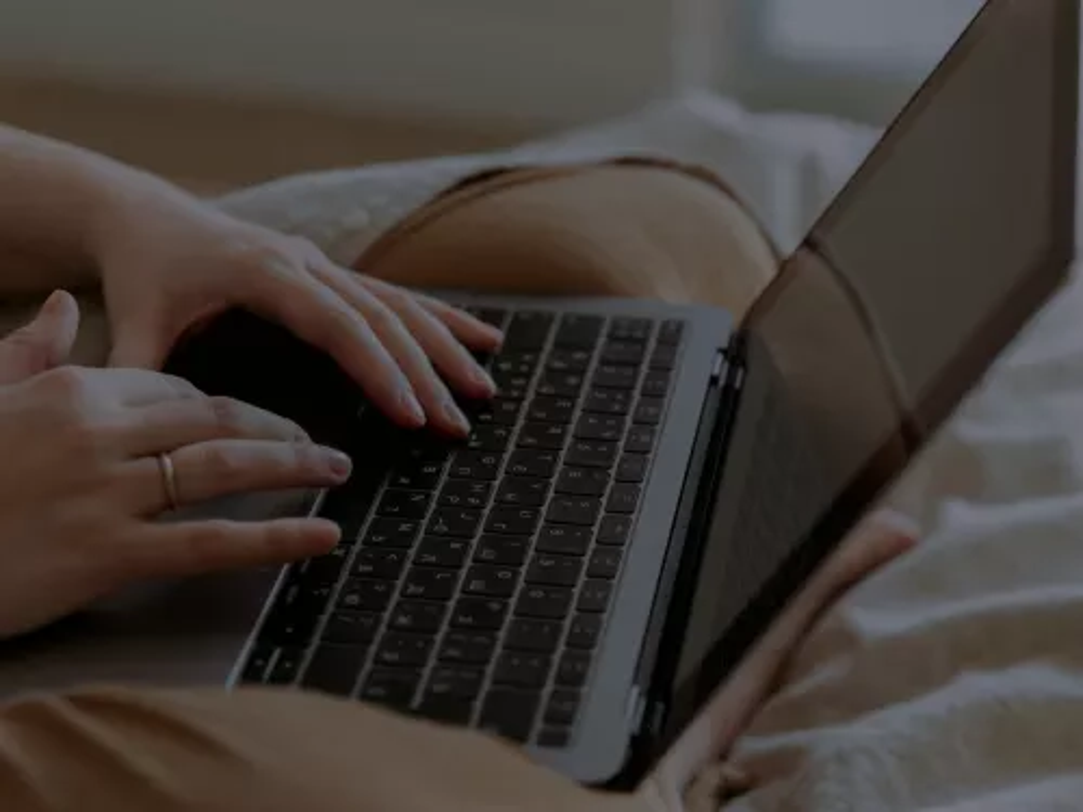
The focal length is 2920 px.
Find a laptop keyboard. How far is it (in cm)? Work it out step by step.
Pixel: (484, 538)
Edges: (358, 698), (661, 321)
Size in the image = √((661 − 358)² + (698 − 321)²) = 484 px
True size ≈ 19.0 cm
Distance from the camera = focal length × true size ÷ size in the image = 2920 × 19.0 ÷ 484 = 114.6 cm
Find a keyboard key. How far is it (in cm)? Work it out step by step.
Pixel: (334, 670)
Edges: (304, 685), (367, 650)
Size in the image = √((367 − 304)² + (685 − 650)²) = 72 px
True size ≈ 2.7 cm
Distance from the camera = focal length × true size ÷ size in the image = 2920 × 2.7 ÷ 72 = 109.5 cm
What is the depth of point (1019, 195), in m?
1.134
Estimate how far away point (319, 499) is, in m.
1.180
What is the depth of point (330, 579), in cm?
113.4
